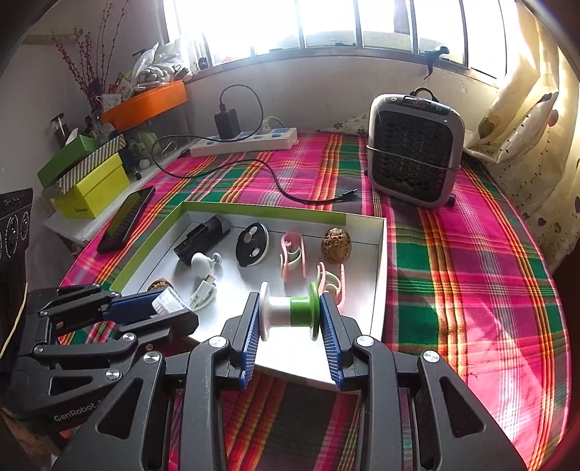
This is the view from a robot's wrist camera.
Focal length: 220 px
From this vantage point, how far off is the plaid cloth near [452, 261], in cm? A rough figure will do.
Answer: 19
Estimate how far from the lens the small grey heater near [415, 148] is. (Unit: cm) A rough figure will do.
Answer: 20
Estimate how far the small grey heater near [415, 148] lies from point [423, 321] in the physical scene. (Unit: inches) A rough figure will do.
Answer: 7
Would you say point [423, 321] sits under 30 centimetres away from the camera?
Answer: yes
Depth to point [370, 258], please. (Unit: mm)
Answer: 202
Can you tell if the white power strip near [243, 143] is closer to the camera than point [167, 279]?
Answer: no
